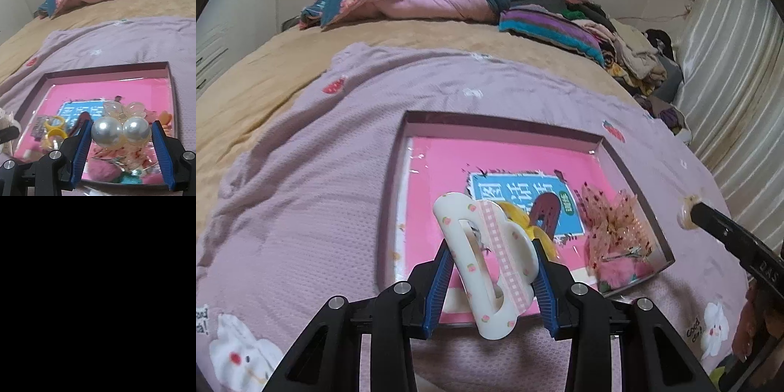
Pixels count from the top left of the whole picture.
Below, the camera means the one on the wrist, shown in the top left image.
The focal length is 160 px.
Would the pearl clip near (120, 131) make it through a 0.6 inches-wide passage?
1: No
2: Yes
1
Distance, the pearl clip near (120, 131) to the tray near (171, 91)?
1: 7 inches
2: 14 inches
1
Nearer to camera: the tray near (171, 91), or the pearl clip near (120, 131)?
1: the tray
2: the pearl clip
2
